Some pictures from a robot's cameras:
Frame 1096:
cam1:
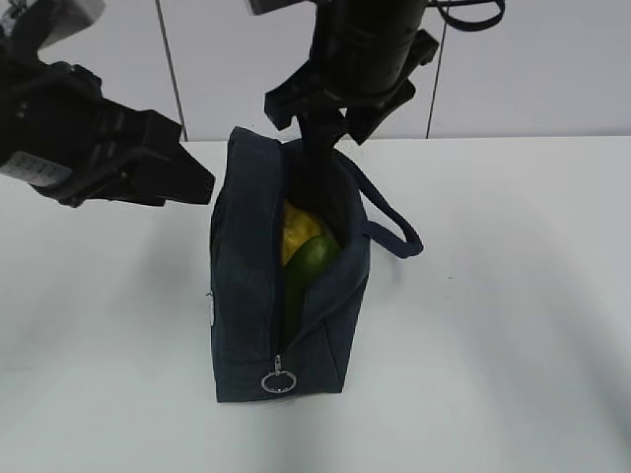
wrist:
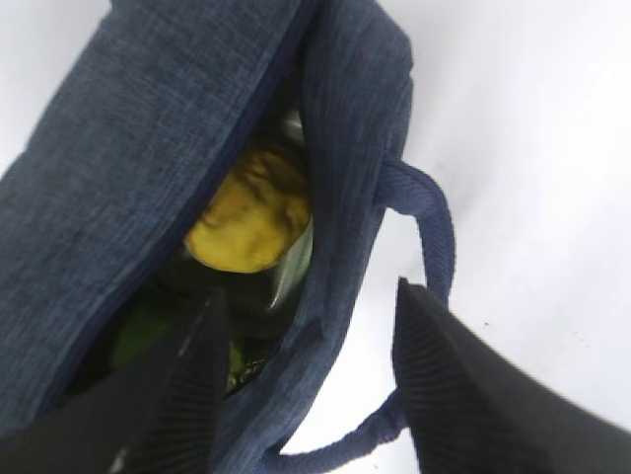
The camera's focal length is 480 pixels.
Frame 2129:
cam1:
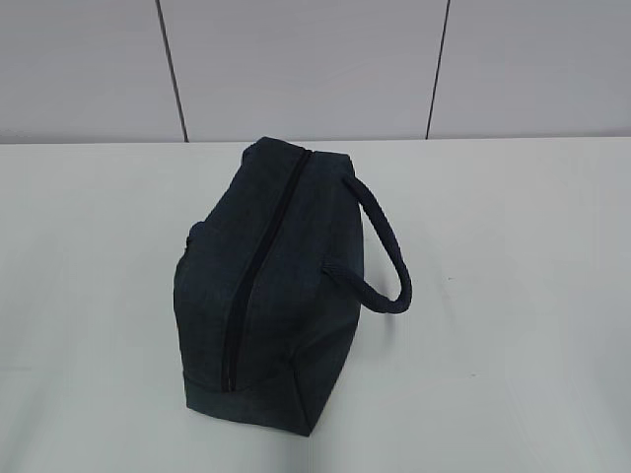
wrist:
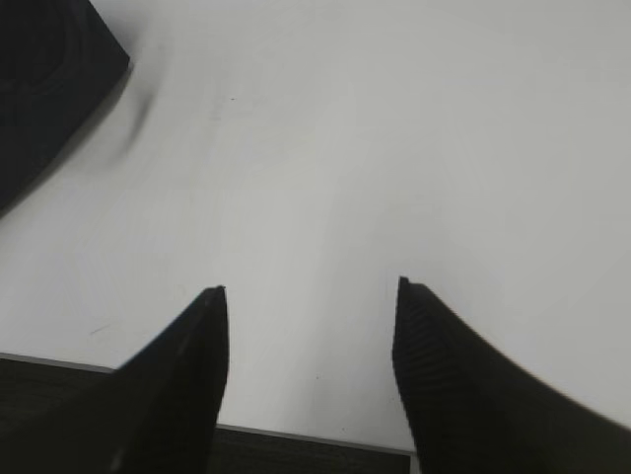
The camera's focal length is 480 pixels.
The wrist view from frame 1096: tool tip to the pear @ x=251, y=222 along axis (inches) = 3.7
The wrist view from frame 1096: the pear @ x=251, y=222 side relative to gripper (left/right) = left
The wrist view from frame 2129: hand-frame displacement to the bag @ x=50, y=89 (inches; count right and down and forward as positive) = [-7.9, -0.3, +11.7]
